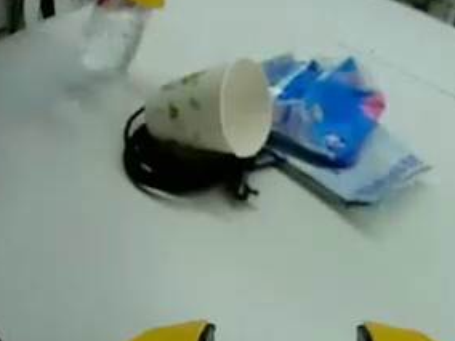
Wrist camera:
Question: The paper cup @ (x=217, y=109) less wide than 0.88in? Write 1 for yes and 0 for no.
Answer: 0

